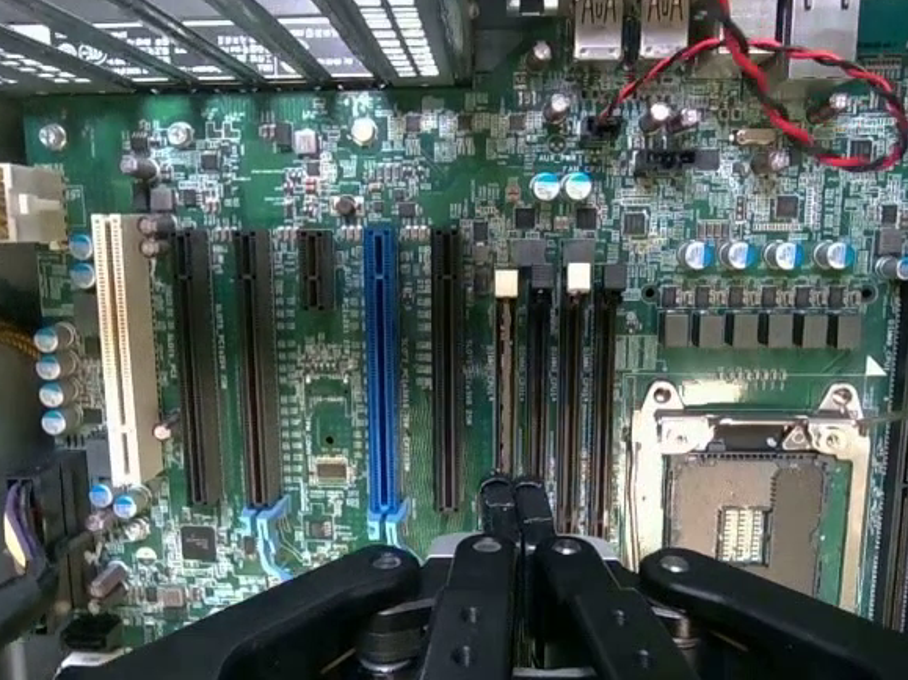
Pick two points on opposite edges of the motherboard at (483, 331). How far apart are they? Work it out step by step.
Real span ≈ 26.6 cm
Edges: (47, 350), (896, 314)
Span in pixels = sqrt((896 - 47)^2 + (350 - 314)^2) = 850 px
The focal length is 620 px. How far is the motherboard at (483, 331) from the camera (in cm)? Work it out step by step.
Distance = focal length * real span / span in pixels = 620 * 26.6 / 850 = 19.4 cm
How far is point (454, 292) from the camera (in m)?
0.188
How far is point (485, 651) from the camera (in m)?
0.074
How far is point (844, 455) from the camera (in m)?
0.193
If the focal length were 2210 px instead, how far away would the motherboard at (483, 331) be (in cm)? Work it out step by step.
Distance = focal length * real span / span in pixels = 2210 * 26.6 / 850 = 69.2 cm
